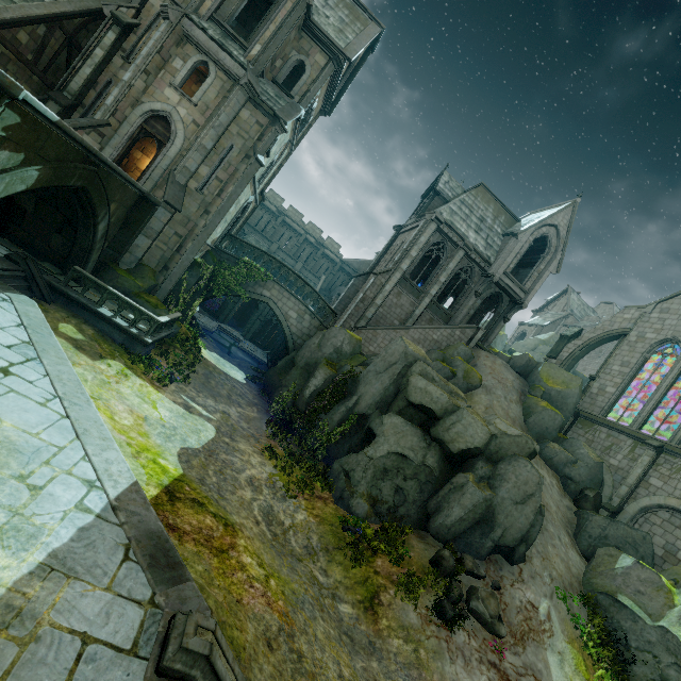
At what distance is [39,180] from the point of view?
9.20 metres

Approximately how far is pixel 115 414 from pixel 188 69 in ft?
55.0

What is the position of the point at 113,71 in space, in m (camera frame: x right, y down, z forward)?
(-11.69, -13.82, 17.52)

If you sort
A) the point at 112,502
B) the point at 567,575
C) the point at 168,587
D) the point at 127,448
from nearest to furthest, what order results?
the point at 168,587
the point at 112,502
the point at 127,448
the point at 567,575

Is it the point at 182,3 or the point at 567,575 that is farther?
the point at 182,3

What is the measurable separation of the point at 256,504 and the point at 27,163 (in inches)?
458

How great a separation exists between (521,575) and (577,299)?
6310 centimetres

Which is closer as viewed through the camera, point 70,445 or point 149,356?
point 70,445

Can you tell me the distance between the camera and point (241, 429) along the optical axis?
16.0 m

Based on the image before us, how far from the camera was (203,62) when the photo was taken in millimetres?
16797

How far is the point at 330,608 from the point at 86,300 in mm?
13960

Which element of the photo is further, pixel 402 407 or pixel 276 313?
pixel 276 313

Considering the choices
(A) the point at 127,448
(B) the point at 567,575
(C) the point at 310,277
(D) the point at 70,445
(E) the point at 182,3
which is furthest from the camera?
(C) the point at 310,277

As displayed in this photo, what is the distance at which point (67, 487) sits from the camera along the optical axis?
5656 millimetres

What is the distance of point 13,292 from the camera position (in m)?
10.3

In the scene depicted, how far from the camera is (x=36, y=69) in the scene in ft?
52.5

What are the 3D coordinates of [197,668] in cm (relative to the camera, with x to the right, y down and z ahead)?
(-181, 415, 430)

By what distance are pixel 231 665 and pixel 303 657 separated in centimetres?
281

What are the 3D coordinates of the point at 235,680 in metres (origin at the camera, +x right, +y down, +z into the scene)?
(-1.50, 4.86, 4.87)

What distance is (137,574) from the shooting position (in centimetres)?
514

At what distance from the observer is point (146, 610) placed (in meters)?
4.76

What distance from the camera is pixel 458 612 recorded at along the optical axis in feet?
36.3

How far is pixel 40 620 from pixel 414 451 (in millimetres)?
13307
